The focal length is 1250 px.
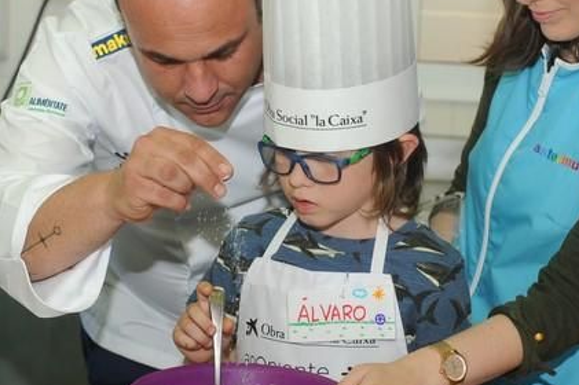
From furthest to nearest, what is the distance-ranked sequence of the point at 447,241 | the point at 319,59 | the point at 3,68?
1. the point at 3,68
2. the point at 447,241
3. the point at 319,59

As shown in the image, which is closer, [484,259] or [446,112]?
[484,259]

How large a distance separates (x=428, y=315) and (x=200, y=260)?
0.50m

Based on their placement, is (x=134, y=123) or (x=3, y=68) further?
(x=3, y=68)

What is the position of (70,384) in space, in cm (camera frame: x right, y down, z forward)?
(-53, 46, 302)

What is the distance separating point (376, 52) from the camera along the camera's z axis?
1.65 m

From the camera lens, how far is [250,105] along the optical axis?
1.99 m

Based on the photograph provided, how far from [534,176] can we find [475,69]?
1.62 meters

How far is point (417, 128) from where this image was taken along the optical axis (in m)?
1.81

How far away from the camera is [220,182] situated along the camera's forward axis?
1.53 meters

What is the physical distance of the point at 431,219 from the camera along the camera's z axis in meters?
2.08

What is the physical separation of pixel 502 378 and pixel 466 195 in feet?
1.14

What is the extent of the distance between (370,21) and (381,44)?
0.12 ft

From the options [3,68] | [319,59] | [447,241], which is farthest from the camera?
[3,68]

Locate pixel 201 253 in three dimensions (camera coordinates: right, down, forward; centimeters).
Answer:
(-15, 10, 208)

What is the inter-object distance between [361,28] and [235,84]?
8.9 inches

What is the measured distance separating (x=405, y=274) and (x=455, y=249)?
122mm

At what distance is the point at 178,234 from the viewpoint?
2080 mm

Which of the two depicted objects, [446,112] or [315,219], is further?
[446,112]

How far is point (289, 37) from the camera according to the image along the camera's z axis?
5.34 feet

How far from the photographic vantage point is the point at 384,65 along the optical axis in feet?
5.45

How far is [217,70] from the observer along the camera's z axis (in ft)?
5.67

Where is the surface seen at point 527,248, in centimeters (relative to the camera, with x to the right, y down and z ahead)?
(35, 8, 182)
